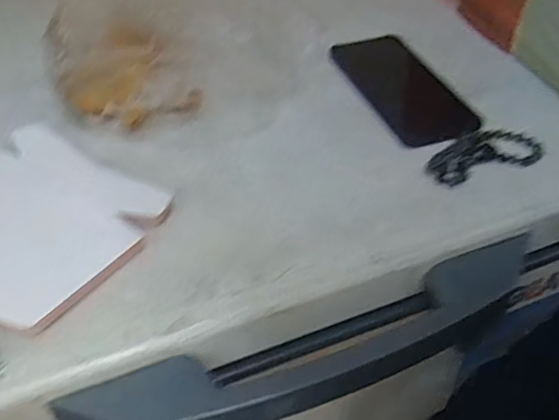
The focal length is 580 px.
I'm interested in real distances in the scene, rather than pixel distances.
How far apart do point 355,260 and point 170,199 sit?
14.0 centimetres

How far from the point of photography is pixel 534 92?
546 mm

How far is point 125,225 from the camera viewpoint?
40.8 cm

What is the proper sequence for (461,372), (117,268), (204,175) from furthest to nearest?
(461,372)
(204,175)
(117,268)

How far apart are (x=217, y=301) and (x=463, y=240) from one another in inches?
7.25

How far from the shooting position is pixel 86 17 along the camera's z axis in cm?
50.4

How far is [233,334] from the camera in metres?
0.374

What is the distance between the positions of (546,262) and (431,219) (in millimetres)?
123

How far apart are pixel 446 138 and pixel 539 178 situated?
0.265ft

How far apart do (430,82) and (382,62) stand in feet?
0.174

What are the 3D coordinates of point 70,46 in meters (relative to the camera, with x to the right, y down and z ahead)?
(-0.184, -0.144, 0.512)

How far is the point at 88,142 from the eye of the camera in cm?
48.0

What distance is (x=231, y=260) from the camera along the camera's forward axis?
401 mm

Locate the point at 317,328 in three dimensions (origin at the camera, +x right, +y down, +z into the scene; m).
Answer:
(0.026, 0.083, 0.407)

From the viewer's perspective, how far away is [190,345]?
1.199 feet

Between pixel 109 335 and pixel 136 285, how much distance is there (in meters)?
0.038

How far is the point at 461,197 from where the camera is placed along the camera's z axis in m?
0.448

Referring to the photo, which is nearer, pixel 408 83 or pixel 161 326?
pixel 161 326

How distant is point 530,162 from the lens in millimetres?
472

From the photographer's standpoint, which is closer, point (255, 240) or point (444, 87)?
point (255, 240)

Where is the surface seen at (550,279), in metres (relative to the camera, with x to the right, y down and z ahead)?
(0.234, 0.060, 0.501)

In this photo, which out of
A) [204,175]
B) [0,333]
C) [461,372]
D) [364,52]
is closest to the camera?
[0,333]
